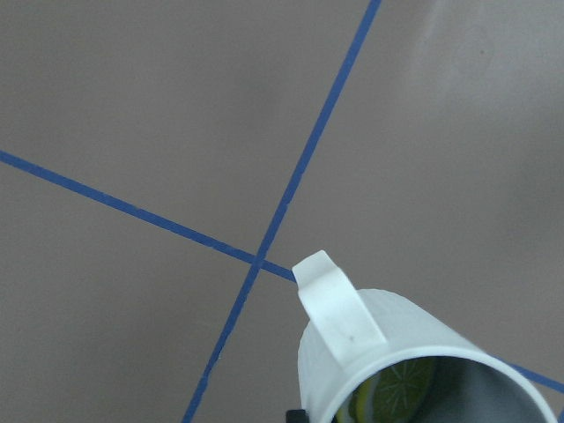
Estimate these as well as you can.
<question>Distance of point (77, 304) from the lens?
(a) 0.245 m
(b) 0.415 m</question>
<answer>(b) 0.415 m</answer>
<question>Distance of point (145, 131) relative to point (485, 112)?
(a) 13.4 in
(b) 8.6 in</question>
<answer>(a) 13.4 in</answer>
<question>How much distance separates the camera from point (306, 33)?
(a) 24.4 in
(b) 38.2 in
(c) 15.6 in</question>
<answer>(c) 15.6 in</answer>
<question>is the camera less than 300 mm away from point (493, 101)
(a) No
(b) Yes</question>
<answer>(a) No</answer>
